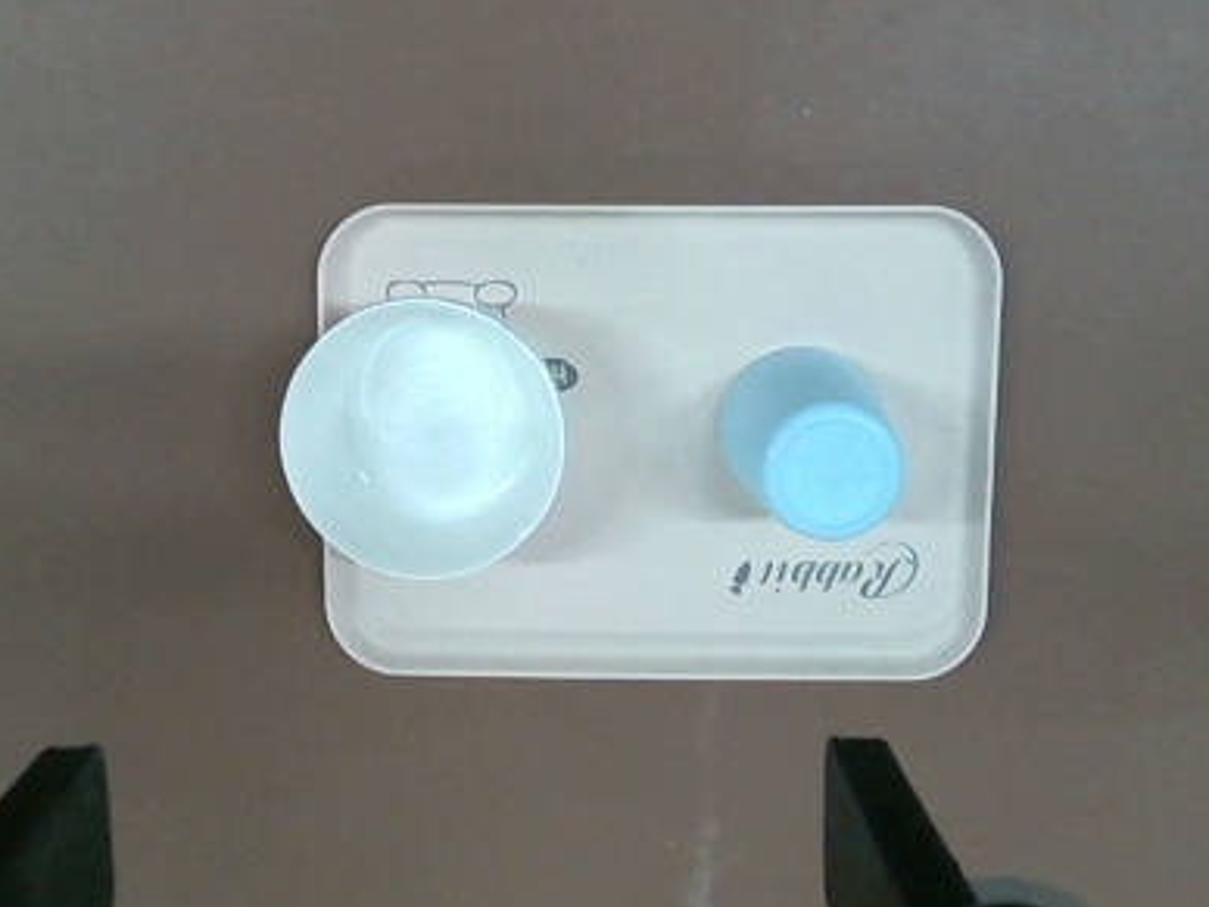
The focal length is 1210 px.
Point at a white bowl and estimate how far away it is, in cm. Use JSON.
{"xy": [425, 431], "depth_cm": 54.5}
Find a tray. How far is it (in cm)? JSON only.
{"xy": [652, 571], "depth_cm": 56.5}
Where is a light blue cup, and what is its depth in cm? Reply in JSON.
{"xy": [805, 434], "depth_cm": 46.9}
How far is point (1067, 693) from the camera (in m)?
0.566
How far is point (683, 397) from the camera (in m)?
0.555
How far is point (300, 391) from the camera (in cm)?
50.6
